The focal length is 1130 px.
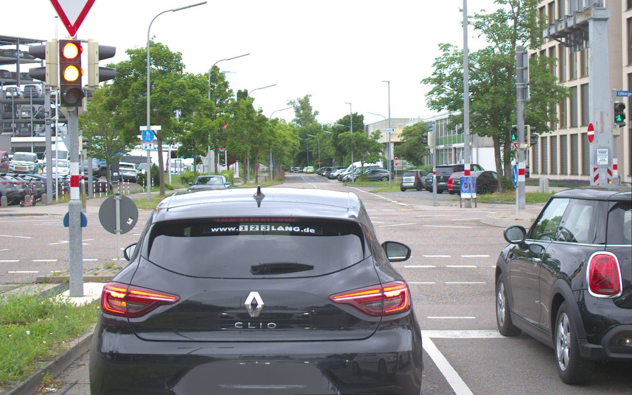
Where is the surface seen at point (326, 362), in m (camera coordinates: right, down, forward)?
(0.06, 0.79, 5.30)

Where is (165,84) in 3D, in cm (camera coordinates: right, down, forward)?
(-722, -528, 5494)

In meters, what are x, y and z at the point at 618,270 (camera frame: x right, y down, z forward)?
(2.09, 0.52, 7.74)

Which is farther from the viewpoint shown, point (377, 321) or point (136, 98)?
point (136, 98)

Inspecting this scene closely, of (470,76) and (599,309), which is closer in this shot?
(599,309)

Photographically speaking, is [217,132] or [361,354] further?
[217,132]

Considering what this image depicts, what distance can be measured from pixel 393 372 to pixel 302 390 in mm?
447

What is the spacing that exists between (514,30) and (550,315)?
47910 mm

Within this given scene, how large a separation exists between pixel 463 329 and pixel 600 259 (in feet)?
11.6

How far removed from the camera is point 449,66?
186ft

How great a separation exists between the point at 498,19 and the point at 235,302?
2236 inches

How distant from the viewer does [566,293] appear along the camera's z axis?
7920mm

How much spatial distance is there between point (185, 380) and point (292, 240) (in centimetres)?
89

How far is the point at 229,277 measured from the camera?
5.41 metres

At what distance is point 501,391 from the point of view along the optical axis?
8028 mm

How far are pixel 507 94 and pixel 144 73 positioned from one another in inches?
710

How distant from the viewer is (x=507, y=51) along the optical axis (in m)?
58.1

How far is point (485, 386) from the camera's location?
8134 mm

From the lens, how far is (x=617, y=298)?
7.64 m

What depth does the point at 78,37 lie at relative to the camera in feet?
45.2

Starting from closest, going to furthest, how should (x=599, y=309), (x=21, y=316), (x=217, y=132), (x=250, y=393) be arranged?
(x=250, y=393) → (x=599, y=309) → (x=21, y=316) → (x=217, y=132)

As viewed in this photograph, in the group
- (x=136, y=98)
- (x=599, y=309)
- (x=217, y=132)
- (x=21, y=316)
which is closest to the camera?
(x=599, y=309)

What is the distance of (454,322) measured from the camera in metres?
11.7
